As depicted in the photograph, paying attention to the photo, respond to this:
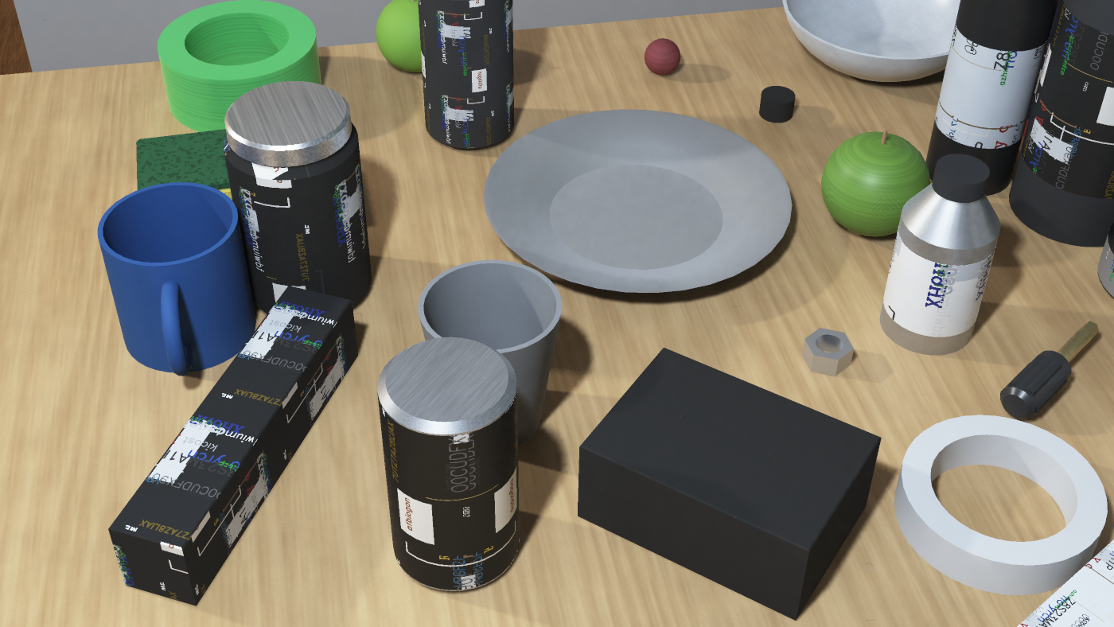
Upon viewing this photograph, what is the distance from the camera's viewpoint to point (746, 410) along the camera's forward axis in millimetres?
758

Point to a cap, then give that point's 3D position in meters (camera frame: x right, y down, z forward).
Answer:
[777,104], at (0.161, -0.153, 1.053)

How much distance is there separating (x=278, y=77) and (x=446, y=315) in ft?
1.016

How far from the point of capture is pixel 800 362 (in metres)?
0.867

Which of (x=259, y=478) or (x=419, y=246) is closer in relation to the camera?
(x=259, y=478)

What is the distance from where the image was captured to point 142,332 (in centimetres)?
83.9

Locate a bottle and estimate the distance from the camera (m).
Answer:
(941, 259), 0.826 m

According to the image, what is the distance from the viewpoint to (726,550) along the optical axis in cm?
72.0

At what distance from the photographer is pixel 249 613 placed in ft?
2.373

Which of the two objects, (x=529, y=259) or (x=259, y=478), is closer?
(x=259, y=478)

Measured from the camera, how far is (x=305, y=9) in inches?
54.95

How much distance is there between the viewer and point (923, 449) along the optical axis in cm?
78.0

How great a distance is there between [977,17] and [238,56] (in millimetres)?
548

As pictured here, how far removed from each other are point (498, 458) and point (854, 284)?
0.338 metres

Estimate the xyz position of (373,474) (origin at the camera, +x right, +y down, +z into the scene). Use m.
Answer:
(-0.102, 0.089, 0.795)

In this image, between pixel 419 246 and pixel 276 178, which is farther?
pixel 419 246

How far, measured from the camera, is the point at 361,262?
0.884 meters

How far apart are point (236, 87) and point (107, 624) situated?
0.434 m

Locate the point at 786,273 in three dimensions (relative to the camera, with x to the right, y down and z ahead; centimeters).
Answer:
(14.9, -2.6, 93.1)
